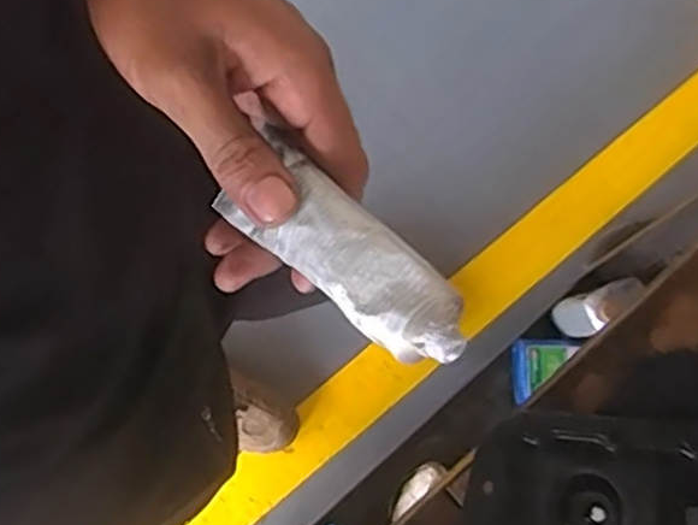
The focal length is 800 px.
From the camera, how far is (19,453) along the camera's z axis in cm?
37.5

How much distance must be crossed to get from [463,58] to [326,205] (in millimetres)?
1524

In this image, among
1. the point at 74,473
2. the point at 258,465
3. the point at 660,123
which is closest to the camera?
the point at 74,473

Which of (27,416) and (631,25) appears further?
(631,25)

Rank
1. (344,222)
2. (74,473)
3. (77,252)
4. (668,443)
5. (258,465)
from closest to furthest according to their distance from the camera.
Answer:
(344,222) < (77,252) < (74,473) < (668,443) < (258,465)

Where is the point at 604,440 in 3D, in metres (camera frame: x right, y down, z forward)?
(0.164, 0.114, 0.513)

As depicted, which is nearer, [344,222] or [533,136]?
[344,222]

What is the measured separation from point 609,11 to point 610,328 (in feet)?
4.046

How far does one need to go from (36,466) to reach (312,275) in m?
0.191

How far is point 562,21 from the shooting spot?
167.2 centimetres

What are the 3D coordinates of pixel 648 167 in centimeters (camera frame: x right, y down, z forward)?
(60.3, -19.1, 161.2)

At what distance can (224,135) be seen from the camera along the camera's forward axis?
0.287m

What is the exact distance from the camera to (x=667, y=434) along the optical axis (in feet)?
1.706

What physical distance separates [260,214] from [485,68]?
1.527 m

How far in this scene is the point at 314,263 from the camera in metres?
0.282

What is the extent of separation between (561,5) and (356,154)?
1515 millimetres

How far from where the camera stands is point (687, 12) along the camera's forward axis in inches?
62.05

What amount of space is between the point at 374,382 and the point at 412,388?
0.212ft

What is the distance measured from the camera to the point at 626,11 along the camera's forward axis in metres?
1.624

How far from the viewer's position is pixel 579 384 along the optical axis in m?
0.586

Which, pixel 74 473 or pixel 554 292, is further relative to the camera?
pixel 554 292

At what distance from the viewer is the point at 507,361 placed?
4.365 feet

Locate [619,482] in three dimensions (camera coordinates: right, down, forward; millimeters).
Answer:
(183, 148, 542)
